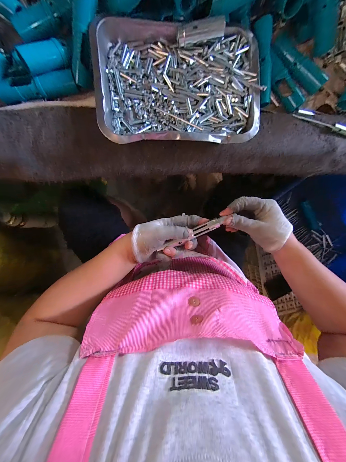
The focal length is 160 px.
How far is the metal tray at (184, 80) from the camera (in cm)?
25.5
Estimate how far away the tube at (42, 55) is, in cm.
23.7
